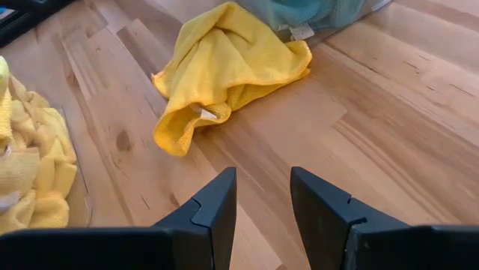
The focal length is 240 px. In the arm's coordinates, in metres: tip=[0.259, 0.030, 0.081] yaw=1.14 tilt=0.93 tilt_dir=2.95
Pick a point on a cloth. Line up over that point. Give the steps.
Cloth: pixel (37, 165)
Where the gripper would land: (295, 222)
Gap right in the image ≈ -0.225 m
Gap up in the image ≈ 0.052 m
Image right, in the arm's axes = (cos(yaw), sin(yaw)) = (cos(1.14), sin(1.14)) = (0.418, 0.909)
Image up, in the arm's axes = (-sin(yaw), cos(yaw)) = (-0.909, 0.418)
Move = gap right * image right + gap up * image up = -0.225 * (0.418, 0.909) + 0.052 * (-0.909, 0.418) = (-0.141, -0.183) m
Goal = tip + move = (0.259, 0.030) + (-0.141, -0.183) = (0.118, -0.153) m
Distance to move = sqrt((-0.141)^2 + (-0.183)^2) = 0.231 m
Lined up before the move (within 0.02 m)? 0.231 >= 0.02, so no
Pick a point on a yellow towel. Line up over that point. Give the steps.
Yellow towel: pixel (233, 63)
Where the gripper would land: (295, 222)
Gap right in the image ≈ -0.041 m
Gap up in the image ≈ 0.152 m
Image right, in the arm's axes = (cos(yaw), sin(yaw)) = (cos(1.14), sin(1.14)) = (0.418, 0.909)
Image up, in the arm's axes = (-sin(yaw), cos(yaw)) = (-0.909, 0.418)
Move = gap right * image right + gap up * image up = -0.041 * (0.418, 0.909) + 0.152 * (-0.909, 0.418) = (-0.155, 0.026) m
Goal = tip + move = (0.259, 0.030) + (-0.155, 0.026) = (0.104, 0.056) m
Distance to move = sqrt((-0.155)^2 + 0.026^2) = 0.157 m
Lined up before the move (within 0.02 m)? 0.157 >= 0.02, so no
